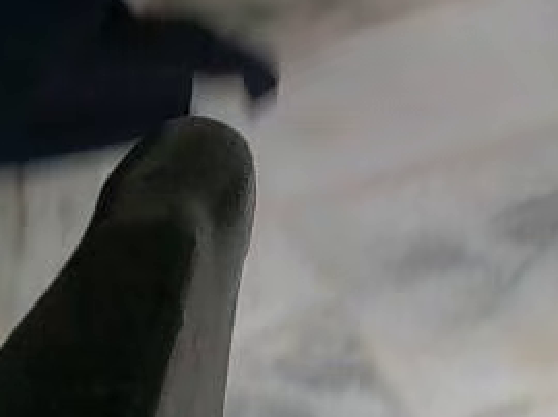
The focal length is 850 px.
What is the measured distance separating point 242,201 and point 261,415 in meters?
0.72

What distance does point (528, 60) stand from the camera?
23.99 inches

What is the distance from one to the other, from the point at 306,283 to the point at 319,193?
0.275ft

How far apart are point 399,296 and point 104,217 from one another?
2.105ft

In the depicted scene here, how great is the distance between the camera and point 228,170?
0.309 ft

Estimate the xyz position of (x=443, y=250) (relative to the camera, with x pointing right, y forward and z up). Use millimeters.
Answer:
(134, 679, -34)

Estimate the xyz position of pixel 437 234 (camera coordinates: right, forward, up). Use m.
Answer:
(0.129, 0.676, -0.020)

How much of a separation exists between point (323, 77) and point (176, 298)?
0.61 meters

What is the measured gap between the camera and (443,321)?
699mm

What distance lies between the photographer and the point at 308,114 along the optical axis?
683mm

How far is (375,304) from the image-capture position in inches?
28.17

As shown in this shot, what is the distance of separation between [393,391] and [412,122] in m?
0.24

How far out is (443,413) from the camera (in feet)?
2.38

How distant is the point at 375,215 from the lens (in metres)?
0.69

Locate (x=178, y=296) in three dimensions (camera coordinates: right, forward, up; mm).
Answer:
(-7, 66, -7)

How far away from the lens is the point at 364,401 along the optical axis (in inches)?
29.48

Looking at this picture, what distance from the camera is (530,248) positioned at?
25.72 inches
